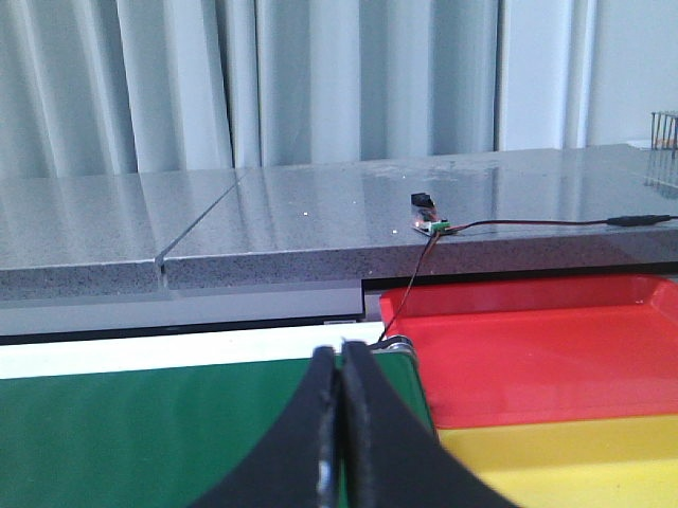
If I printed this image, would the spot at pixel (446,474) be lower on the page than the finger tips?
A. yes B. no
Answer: A
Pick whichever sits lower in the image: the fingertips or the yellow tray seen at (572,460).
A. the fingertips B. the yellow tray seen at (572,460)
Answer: B
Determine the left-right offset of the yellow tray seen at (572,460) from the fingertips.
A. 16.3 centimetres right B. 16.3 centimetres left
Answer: A
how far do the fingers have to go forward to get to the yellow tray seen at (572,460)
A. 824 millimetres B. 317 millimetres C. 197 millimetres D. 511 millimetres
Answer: C
